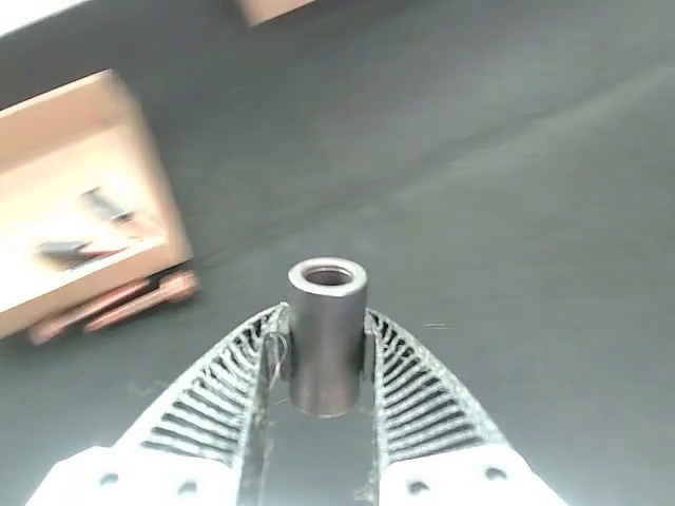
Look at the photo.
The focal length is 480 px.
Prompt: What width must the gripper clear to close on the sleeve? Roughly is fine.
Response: 2 cm

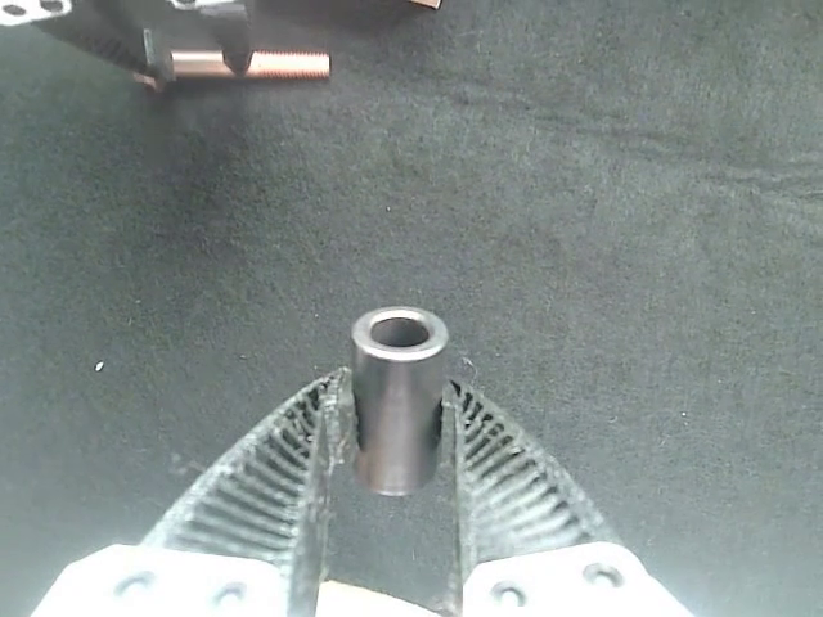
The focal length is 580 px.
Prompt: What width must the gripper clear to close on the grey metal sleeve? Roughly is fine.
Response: 2 cm

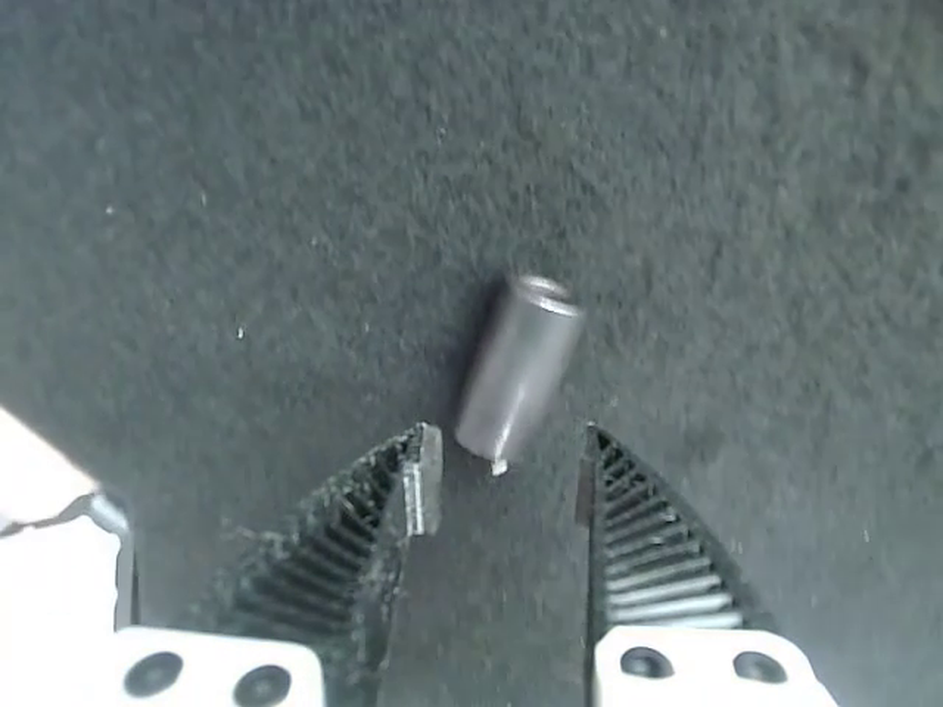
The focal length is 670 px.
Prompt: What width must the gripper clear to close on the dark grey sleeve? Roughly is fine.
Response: 2 cm

